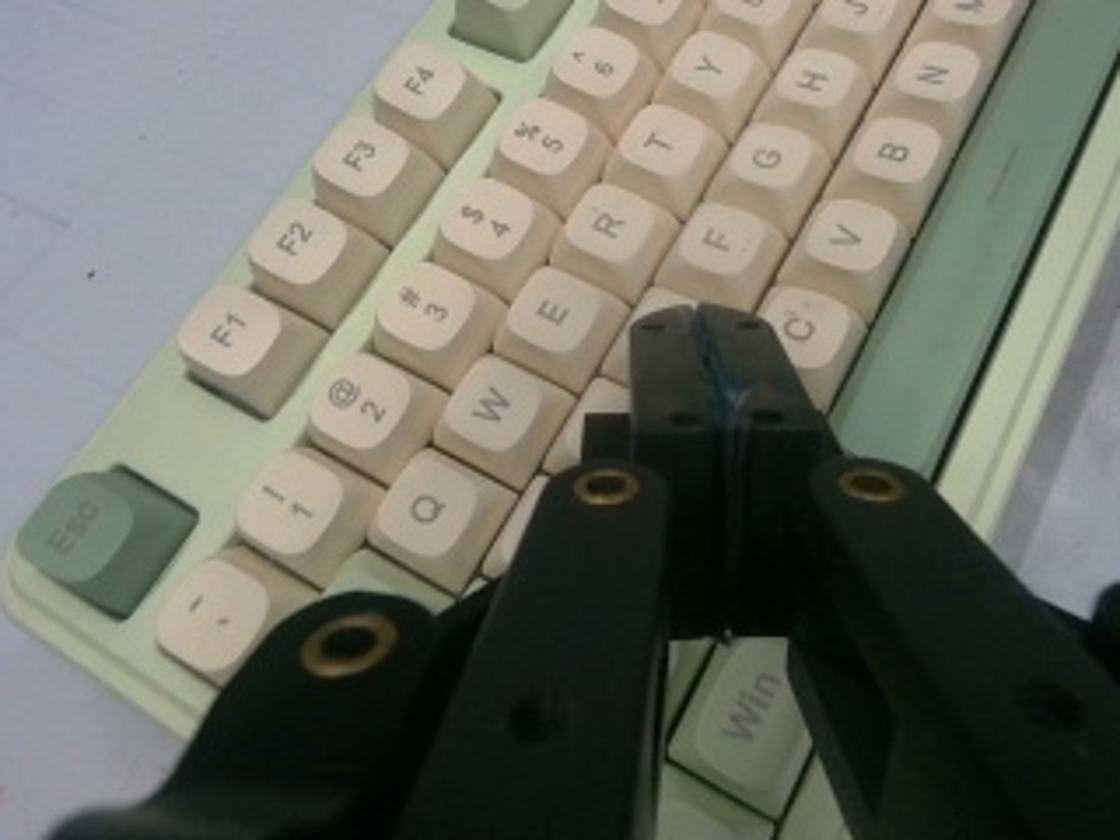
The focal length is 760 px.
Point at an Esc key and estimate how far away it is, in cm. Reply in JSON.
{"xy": [96, 533], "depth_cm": 11.6}
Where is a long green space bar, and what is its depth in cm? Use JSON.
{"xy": [981, 211], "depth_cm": 12.5}
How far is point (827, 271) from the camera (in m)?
0.124
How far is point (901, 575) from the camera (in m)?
0.065
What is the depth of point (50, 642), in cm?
12.1
